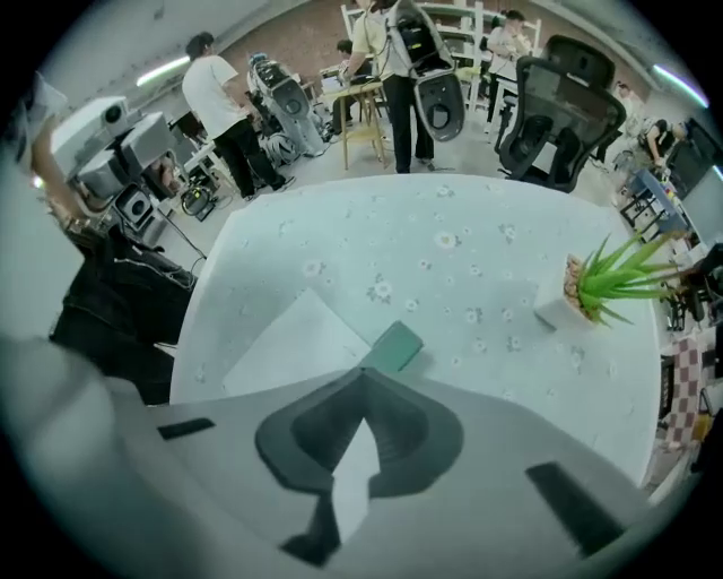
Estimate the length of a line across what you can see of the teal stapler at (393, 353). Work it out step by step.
Physical size ≈ 2.5 cm
Opposite edges: (377, 341), (406, 364)
Apparent size = √((406 − 377)² + (364 − 341)²) = 37 px
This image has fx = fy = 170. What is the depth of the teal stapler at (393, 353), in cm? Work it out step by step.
Depth = focal length × physical size ÷ apparent size = 170 × 2.5 ÷ 37 = 11.5 cm
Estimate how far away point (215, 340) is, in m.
0.171
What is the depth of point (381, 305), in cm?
15.1
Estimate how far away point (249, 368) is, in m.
0.151
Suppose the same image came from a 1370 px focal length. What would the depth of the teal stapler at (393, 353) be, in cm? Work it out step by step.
Depth = focal length × physical size ÷ apparent size = 1370 × 2.5 ÷ 37 = 92.6 cm
